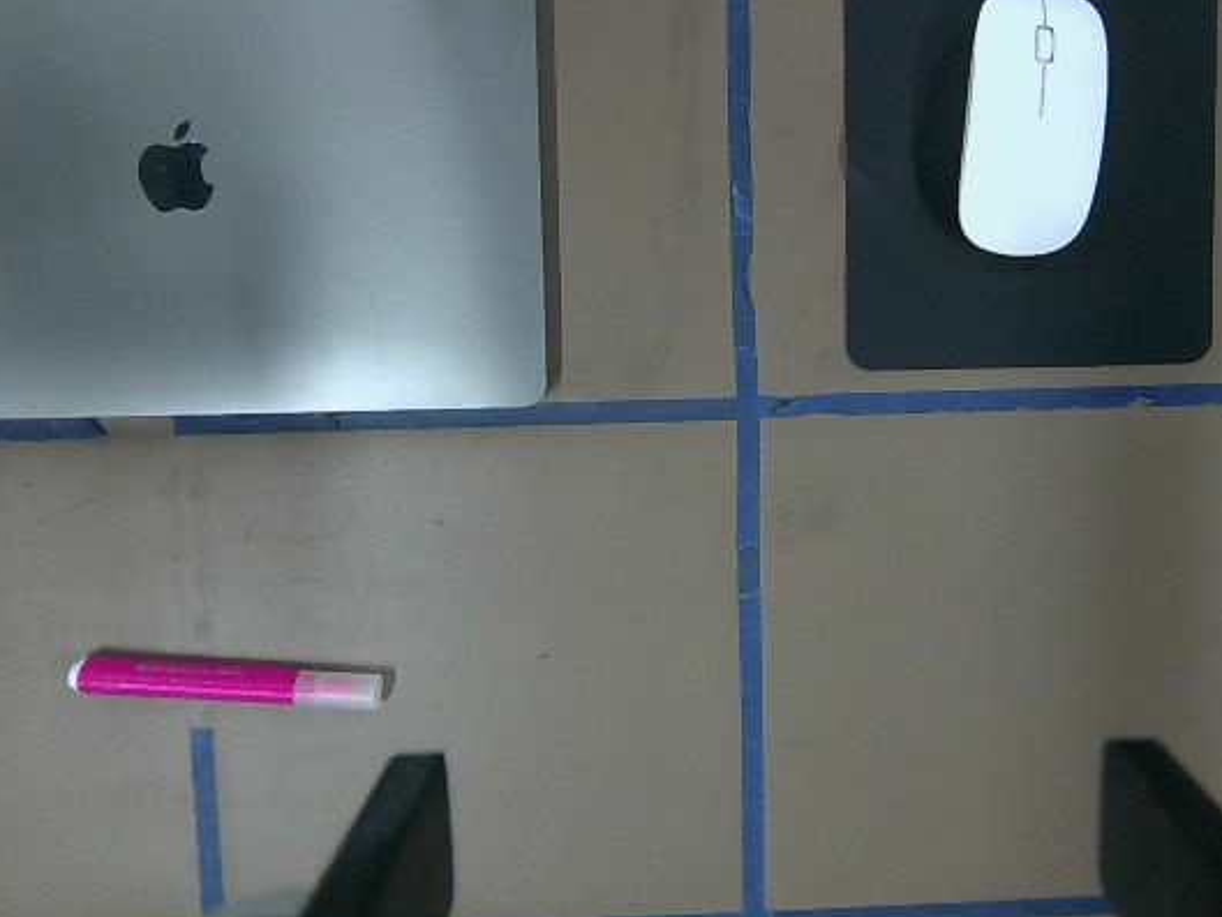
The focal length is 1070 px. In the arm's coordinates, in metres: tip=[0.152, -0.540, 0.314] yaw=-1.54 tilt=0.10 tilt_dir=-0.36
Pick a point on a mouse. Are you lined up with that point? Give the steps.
Mouse: at (1036, 121)
Spot straight below the gripper: (692, 497)
Gap right in the picture ≈ 0.145 m
Gap up in the picture ≈ 0.158 m
Picture right, in the arm's axes = (cos(yaw), sin(yaw)) = (cos(-1.54), sin(-1.54)) = (0.031, -1.000)
Picture up, in the arm's axes = (-sin(yaw), cos(yaw)) = (1.000, 0.031)
Move = gap right × picture right + gap up × picture up = 0.145 × (0.031, -1.000) + 0.158 × (1.000, 0.031) = (0.162, -0.140) m
New position = tip + move = (0.152, -0.540) + (0.162, -0.140) = (0.314, -0.680) m
Length of the move = √(0.162² + (-0.140)²) = 0.214 m
Lined up (within 0.02 m)? 0.214 ≥ 0.02, so no
